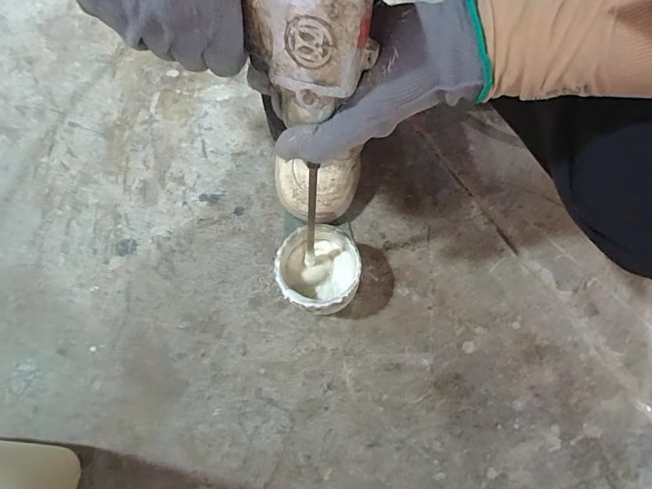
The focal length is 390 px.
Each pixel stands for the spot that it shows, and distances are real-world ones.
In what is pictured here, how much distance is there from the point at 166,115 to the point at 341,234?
0.294 m

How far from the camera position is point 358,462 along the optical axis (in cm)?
36.5

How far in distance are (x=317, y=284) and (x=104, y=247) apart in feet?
0.819

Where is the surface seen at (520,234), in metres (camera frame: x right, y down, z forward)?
(0.216, -0.011, 0.432)

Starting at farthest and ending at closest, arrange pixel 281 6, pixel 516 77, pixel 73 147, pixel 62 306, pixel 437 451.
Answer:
1. pixel 73 147
2. pixel 62 306
3. pixel 437 451
4. pixel 516 77
5. pixel 281 6

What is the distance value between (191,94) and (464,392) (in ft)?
1.574

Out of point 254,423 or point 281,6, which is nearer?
point 281,6

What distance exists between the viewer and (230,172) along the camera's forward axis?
0.468 metres

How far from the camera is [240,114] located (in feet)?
1.634

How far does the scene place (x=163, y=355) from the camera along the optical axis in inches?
15.78

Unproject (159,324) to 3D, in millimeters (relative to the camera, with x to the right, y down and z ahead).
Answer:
(-176, 85, 413)

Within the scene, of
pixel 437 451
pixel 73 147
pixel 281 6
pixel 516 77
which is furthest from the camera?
pixel 73 147

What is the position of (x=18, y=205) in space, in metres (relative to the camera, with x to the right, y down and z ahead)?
(-0.368, -0.046, 0.464)

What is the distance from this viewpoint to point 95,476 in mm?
365

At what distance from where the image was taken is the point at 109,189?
46.7 cm

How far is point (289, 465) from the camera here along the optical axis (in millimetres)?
366

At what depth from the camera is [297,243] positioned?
1.332 feet

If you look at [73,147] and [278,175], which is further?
[73,147]

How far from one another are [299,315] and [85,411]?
23.2 centimetres

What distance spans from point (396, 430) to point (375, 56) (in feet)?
1.067

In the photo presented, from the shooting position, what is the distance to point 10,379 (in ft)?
1.321

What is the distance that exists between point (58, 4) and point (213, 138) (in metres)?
0.343
